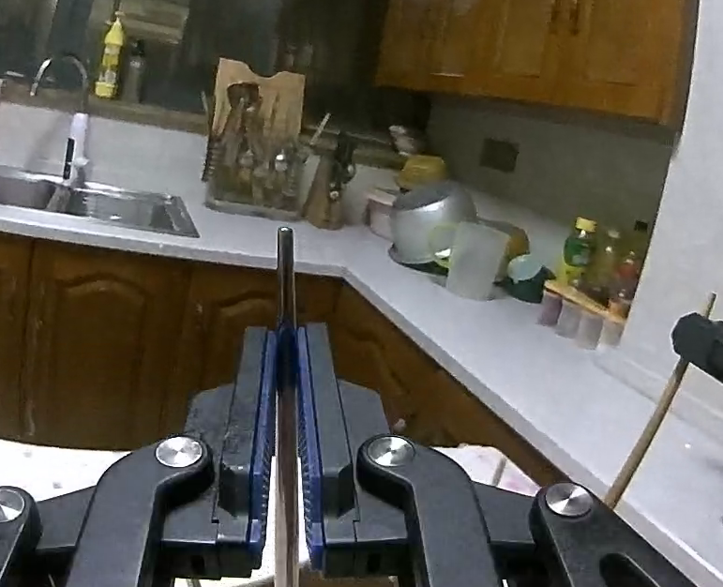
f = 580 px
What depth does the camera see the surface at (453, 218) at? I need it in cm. 142.5 centimeters
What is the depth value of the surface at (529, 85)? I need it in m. 1.219 meters
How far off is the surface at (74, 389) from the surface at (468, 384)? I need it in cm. 89.3 centimeters
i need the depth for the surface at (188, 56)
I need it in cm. 170.1 centimeters
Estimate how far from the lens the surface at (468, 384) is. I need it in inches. 36.1 inches
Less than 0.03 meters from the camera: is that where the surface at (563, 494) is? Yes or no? No
